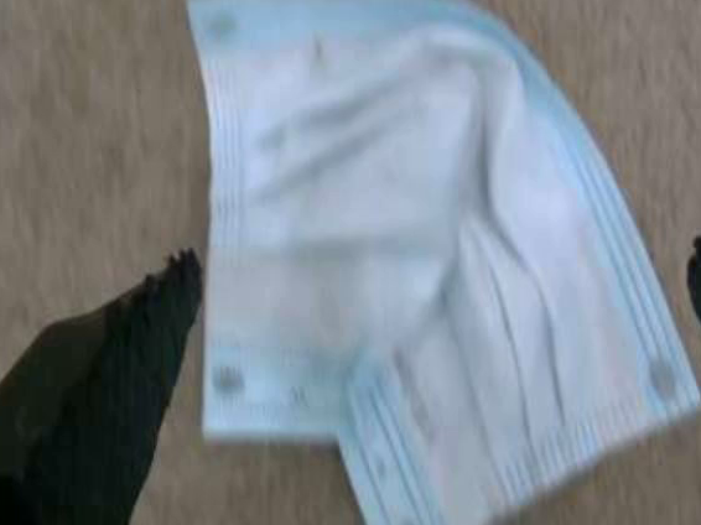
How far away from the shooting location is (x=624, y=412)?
14.1cm

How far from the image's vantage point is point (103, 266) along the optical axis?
5.68 inches

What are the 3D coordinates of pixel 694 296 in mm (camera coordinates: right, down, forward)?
(70, 5, 117)

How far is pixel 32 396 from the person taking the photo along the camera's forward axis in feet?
0.274

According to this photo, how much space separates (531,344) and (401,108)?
5.2 cm

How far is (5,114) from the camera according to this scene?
147mm

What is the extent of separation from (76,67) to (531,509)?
0.135 metres

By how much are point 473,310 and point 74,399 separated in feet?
0.289

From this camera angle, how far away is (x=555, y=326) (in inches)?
5.56

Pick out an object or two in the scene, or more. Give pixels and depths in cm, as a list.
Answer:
- pale blue-white sheet (400, 230): 14.1 cm

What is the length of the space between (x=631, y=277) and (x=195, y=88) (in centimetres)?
11.2

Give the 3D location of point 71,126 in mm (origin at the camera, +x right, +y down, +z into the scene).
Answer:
(-65, -24, 147)

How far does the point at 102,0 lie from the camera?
0.495ft

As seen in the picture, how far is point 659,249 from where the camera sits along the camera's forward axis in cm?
15.1

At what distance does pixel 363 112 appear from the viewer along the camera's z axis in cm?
14.2
